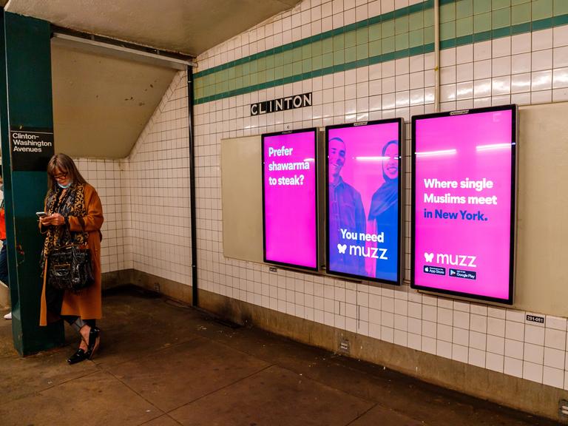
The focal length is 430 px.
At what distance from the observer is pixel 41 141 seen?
14.2ft

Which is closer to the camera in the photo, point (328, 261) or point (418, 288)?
point (418, 288)

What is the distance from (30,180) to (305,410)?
3438mm

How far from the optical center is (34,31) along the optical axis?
4.27 m

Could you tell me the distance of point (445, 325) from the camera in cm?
347

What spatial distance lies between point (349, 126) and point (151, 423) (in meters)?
2.87

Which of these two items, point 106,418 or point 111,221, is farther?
point 111,221

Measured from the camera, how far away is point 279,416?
3182 mm

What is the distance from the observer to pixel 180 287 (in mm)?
6273

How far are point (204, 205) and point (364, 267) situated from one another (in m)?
2.67

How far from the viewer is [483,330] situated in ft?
10.7

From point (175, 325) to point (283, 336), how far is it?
4.70 feet

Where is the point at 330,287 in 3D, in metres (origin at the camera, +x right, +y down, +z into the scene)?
(0.47, 0.75, 4.28)

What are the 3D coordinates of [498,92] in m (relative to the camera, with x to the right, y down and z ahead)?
(1.58, -0.89, 3.13)

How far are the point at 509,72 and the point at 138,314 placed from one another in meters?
5.06

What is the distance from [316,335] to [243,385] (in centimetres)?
106

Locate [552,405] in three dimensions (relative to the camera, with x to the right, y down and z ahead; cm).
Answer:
(190, 136, 301)

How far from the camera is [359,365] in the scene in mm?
4004

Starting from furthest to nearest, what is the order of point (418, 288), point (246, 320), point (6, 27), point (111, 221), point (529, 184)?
point (111, 221)
point (246, 320)
point (6, 27)
point (418, 288)
point (529, 184)

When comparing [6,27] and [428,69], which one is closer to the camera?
[428,69]

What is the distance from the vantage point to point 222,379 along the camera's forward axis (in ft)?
12.5

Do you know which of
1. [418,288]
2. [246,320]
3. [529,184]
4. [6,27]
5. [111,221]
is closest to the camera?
[529,184]

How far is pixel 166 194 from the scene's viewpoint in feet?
21.0
